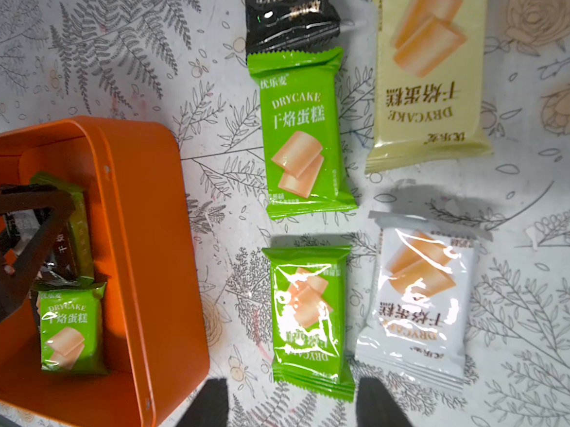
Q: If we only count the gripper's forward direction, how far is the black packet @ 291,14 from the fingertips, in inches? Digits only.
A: 4.7
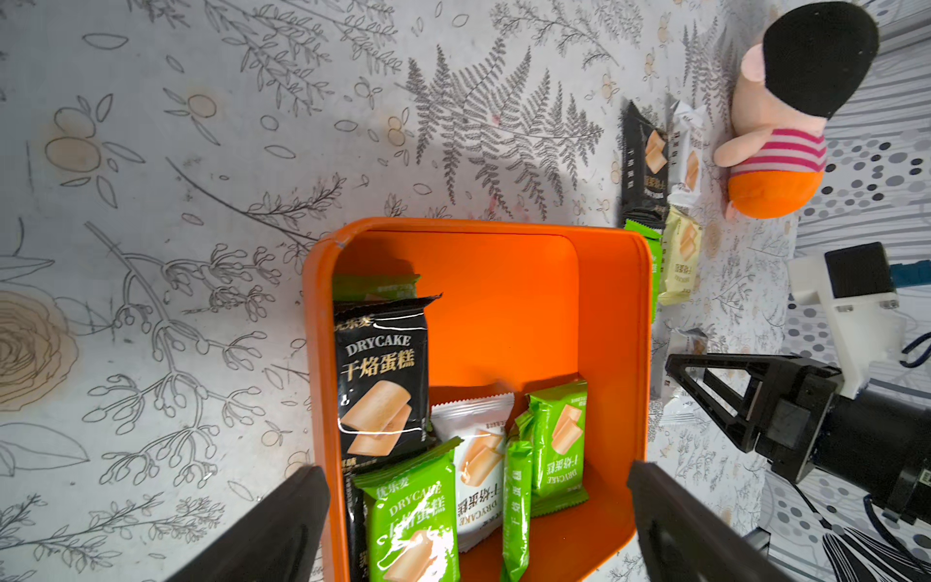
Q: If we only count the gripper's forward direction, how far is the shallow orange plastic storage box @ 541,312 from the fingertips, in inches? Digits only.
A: 5.5
